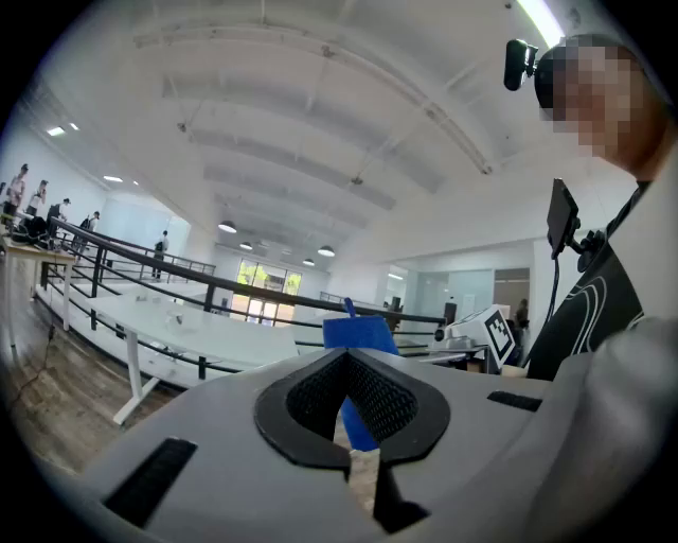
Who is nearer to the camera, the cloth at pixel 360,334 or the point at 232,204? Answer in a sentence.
The cloth at pixel 360,334 is the nearer one.
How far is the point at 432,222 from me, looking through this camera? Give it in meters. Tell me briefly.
3.10 metres.
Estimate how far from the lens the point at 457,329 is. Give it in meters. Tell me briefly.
Estimated at 0.19 metres.
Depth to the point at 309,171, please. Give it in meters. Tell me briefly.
3.40 metres.
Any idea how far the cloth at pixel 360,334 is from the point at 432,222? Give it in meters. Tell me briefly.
Around 3.67 metres.
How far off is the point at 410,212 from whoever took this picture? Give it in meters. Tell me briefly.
Looks like 3.71 metres.
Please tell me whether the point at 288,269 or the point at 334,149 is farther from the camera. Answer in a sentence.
The point at 288,269 is more distant.
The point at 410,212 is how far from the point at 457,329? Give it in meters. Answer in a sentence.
I get 4.14 metres.
